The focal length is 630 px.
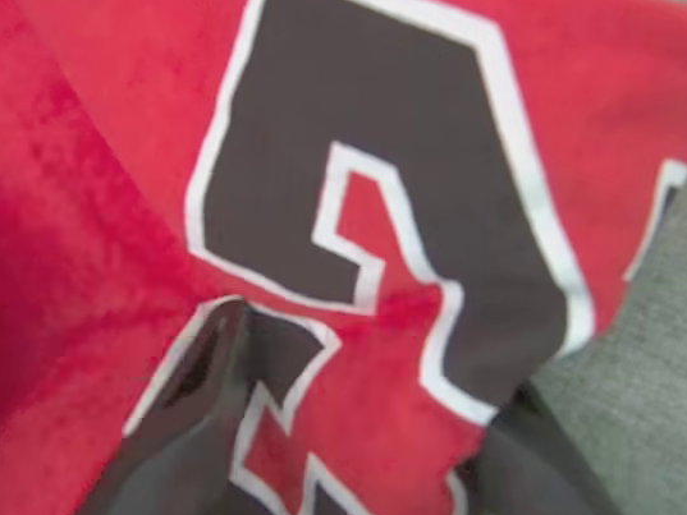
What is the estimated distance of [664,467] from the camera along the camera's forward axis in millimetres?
83

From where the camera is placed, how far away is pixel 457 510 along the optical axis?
8.2 cm

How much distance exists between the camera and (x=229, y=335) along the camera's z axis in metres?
0.091

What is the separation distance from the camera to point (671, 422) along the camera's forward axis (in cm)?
8.3

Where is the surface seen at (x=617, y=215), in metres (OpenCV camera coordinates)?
(0.030, -0.005, 0.071)

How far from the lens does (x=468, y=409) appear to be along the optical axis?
77 millimetres

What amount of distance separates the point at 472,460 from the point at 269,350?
34mm

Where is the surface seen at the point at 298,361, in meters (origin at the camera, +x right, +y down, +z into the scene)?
(-0.007, 0.015, 0.093)

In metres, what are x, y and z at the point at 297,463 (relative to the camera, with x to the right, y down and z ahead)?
(-0.007, 0.030, 0.092)

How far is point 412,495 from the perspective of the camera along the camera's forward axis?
81 mm

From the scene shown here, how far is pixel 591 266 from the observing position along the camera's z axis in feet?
0.237

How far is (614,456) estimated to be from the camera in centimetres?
8.5

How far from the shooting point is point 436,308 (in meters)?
0.081
